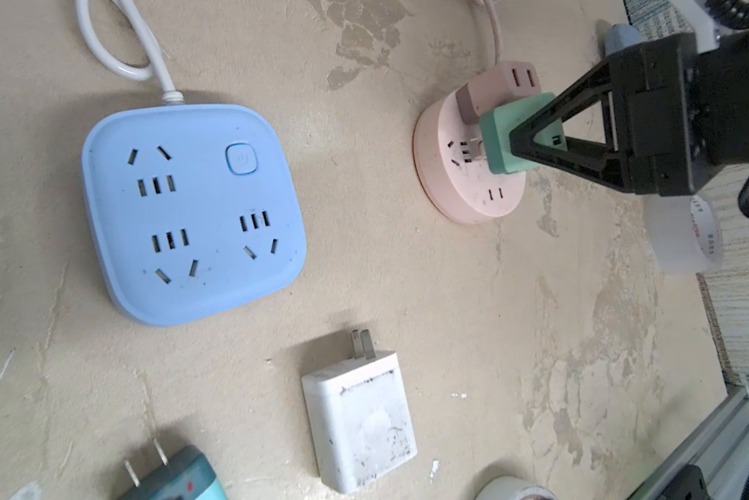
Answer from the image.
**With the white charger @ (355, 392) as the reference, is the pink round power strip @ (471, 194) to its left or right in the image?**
Right.

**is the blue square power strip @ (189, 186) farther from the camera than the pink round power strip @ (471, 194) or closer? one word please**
Closer.

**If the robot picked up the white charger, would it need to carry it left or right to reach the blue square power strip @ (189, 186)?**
Left.

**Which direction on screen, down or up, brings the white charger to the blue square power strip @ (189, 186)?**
Up.

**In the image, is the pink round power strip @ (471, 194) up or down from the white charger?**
Up.

